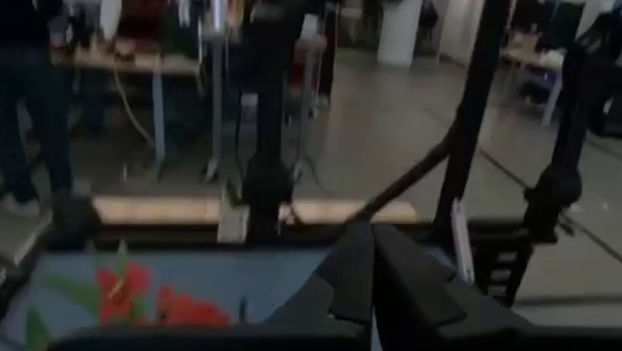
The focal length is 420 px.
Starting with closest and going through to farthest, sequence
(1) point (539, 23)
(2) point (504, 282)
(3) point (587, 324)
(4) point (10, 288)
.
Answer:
(4) point (10, 288)
(2) point (504, 282)
(3) point (587, 324)
(1) point (539, 23)

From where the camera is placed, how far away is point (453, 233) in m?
0.815

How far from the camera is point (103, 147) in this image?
3.149m

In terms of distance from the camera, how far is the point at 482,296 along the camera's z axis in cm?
6.6

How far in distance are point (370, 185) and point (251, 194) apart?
2.335 meters

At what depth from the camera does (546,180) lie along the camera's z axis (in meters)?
0.853

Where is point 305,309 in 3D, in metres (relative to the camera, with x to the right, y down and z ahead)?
(-0.001, 0.020, 0.063)

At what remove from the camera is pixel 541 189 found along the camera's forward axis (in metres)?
0.871

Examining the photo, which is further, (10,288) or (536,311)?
(536,311)

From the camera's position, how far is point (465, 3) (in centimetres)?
480.8

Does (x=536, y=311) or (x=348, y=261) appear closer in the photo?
(x=348, y=261)

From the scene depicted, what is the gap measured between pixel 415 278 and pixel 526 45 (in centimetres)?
587.1

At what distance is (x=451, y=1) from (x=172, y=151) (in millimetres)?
3700

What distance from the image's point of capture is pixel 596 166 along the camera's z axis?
4006 mm

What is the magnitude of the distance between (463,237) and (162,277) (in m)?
0.550

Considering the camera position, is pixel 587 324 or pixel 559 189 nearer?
pixel 559 189

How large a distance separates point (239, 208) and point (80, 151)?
2720 millimetres

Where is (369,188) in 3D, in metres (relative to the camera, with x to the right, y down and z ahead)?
(0.428, 0.093, 3.004)

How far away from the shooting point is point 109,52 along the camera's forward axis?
109.02 inches

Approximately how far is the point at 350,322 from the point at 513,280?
39.04 inches

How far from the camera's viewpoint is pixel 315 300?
6.5 centimetres

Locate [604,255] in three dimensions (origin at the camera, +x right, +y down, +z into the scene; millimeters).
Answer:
(1873, 509, 2518)

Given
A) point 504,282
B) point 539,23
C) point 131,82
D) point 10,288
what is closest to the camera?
point 10,288
